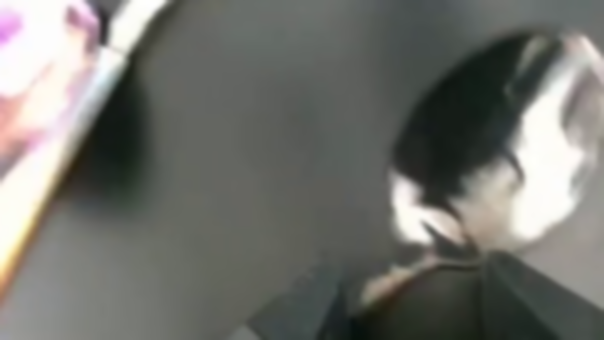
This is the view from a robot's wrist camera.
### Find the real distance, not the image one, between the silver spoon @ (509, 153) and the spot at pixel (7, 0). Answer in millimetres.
123 mm.

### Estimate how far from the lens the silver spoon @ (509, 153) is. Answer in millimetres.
122 mm.

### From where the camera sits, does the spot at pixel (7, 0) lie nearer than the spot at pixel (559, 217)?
No.

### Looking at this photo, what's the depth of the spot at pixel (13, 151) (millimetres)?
139 mm.

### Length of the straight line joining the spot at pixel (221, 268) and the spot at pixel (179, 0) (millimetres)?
72 mm.

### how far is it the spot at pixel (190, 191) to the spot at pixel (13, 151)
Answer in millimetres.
41 mm.

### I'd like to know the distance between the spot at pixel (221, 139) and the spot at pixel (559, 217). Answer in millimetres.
83 mm.

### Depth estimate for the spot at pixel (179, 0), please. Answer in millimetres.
154 mm.

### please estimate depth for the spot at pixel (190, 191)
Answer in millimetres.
141 mm.

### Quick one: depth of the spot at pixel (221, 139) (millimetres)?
143 mm.

